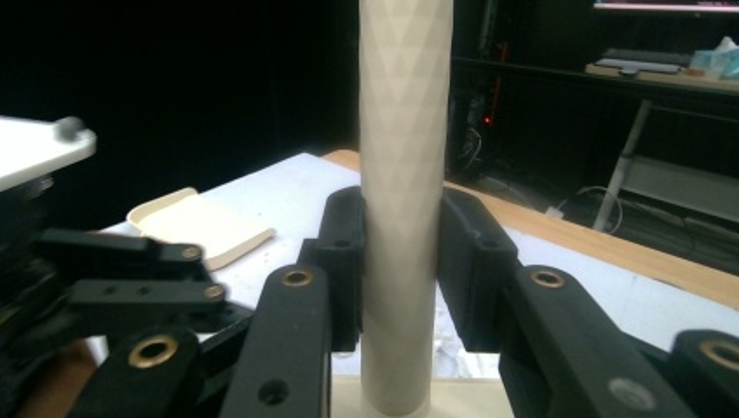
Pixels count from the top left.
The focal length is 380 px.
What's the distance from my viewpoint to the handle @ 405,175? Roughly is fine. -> Around 0.1 metres.
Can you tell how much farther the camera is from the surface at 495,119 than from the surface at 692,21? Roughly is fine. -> Something like 0.6 metres.
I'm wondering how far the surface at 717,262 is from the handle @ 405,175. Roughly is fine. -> About 1.9 metres, straight-line.
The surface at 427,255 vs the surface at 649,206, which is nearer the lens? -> Closer: the surface at 427,255
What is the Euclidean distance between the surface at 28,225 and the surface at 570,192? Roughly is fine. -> Estimated: 1.9 metres.
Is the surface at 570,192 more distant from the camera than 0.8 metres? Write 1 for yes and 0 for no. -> 1
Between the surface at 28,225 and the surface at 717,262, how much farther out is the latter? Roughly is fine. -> Around 1.3 metres, I think.
